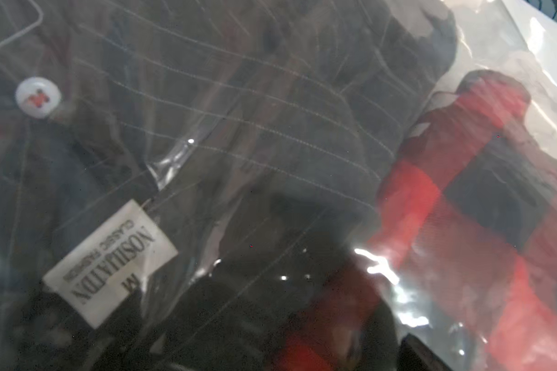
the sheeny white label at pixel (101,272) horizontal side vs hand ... Left
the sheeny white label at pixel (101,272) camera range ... 87 millimetres
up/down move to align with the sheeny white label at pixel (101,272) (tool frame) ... Up by 25 millimetres
